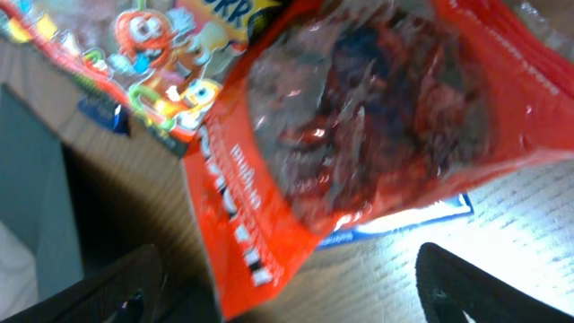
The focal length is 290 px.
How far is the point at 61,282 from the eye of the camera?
0.237 m

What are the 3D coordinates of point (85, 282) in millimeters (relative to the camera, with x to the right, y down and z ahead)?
(-48, 29, 69)

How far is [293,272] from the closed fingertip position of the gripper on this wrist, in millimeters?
28

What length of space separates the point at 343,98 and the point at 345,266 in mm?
111

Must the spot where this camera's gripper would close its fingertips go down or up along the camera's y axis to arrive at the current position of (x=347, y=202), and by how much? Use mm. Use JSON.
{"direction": "up", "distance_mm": 20}

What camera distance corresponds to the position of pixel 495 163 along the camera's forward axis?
78 millimetres

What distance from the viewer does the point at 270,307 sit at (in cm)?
20.7

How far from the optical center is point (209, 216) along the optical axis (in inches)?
6.15

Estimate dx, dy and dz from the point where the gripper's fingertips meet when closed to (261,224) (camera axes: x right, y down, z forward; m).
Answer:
(-0.010, -0.007, 0.031)

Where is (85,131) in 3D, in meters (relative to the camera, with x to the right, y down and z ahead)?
(-0.156, -0.023, 0.227)

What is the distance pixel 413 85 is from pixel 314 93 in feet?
0.105

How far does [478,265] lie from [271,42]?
139mm

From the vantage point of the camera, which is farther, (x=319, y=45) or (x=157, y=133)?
(x=157, y=133)

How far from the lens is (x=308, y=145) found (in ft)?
0.347

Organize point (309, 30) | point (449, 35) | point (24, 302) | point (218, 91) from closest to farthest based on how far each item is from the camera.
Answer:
point (449, 35)
point (309, 30)
point (218, 91)
point (24, 302)

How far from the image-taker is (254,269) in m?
0.138

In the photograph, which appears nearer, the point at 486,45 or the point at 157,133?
the point at 486,45

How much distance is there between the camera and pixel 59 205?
250 mm

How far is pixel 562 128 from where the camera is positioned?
0.071 metres

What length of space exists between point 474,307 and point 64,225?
0.909 ft

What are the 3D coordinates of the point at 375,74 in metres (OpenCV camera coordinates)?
(0.029, -0.027, 0.091)

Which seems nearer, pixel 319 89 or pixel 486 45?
pixel 486 45

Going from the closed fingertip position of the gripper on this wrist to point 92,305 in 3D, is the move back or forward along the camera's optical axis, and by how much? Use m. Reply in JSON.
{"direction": "back", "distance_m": 0.028}

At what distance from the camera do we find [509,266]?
0.133 meters

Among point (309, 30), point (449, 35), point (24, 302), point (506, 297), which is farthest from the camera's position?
point (24, 302)

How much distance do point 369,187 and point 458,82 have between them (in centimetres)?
4.0

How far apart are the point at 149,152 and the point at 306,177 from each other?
143 millimetres
